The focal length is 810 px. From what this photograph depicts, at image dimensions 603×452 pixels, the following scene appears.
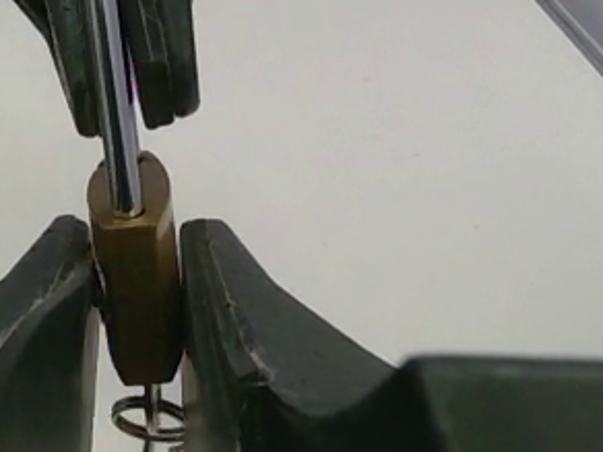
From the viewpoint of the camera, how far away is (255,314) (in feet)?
0.315

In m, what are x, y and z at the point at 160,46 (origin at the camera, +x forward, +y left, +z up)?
(0.111, 0.020, 0.025)

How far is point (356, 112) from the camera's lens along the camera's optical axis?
0.684m

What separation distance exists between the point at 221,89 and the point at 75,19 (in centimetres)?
55.3

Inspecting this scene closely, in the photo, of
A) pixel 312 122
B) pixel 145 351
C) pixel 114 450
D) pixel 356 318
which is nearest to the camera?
pixel 145 351

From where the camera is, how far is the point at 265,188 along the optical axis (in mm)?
602

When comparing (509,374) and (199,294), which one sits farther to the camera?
(199,294)

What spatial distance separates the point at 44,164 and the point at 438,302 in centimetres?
28.8

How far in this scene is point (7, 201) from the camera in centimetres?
52.9

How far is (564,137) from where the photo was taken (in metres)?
0.734

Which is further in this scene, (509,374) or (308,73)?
(308,73)

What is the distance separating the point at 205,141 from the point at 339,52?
0.181 m

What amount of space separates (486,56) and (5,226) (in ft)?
1.574

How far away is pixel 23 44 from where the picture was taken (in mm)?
628

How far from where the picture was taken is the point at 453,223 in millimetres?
631

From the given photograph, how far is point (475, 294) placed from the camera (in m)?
0.595

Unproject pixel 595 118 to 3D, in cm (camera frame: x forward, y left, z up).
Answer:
(76.4, -25.6, 9.7)

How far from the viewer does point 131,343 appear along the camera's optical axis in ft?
0.416

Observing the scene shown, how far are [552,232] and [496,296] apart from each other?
0.090 meters

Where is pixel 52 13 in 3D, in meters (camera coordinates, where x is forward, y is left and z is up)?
(0.113, 0.036, 0.031)

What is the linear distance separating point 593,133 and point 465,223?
0.625 ft

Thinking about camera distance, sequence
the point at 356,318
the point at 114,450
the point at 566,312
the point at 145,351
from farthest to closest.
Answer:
1. the point at 566,312
2. the point at 356,318
3. the point at 114,450
4. the point at 145,351

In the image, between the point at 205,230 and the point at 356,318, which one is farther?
the point at 356,318
